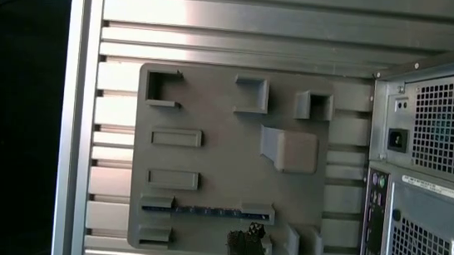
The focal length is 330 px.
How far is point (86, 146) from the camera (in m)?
0.38
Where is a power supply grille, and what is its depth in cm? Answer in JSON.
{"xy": [442, 141], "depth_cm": 27.3}
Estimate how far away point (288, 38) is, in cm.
37.9
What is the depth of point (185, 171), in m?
0.37
